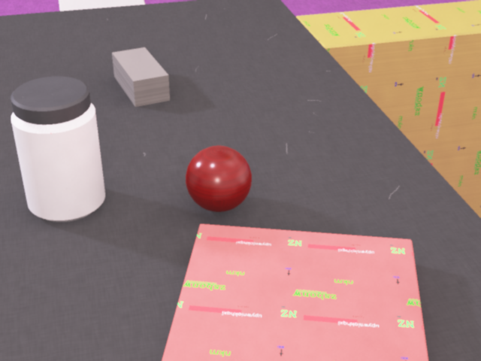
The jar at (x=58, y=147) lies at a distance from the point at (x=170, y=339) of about 19.0 centimetres.
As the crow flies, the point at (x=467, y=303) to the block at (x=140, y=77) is 42.7 centimetres.
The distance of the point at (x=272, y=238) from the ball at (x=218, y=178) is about 7.1 centimetres.
